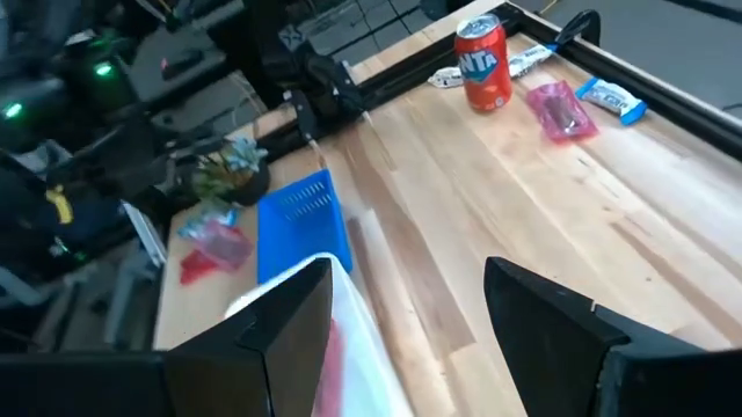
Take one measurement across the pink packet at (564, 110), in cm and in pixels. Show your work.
Physical span ≈ 5.4 cm
Endpoints: (543, 125), (577, 102)
Span in pixels = sqrt((577 - 543)^2 + (125 - 102)^2) = 41 px
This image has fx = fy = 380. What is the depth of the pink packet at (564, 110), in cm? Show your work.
Depth = focal length * physical span / span in pixels = 380 * 5.4 / 41 = 50.0 cm
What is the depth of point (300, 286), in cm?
8.4
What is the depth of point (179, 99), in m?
1.023
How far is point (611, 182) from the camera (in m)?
0.416
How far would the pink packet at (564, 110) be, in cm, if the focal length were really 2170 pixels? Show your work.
Depth = focal length * physical span / span in pixels = 2170 * 5.4 / 41 = 285.8 cm
